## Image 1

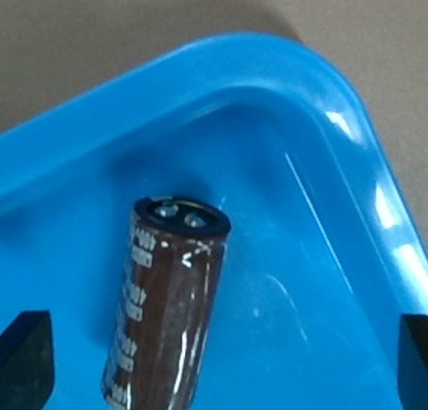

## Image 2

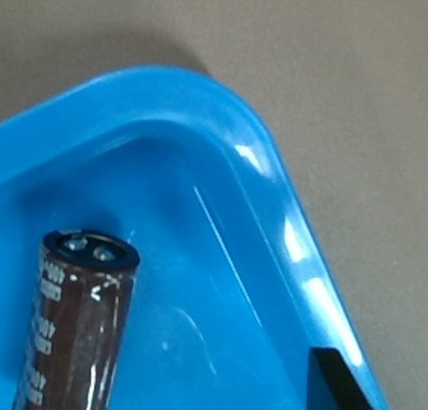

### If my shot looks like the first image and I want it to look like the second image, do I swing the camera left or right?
right

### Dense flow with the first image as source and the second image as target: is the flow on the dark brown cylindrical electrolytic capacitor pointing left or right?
left

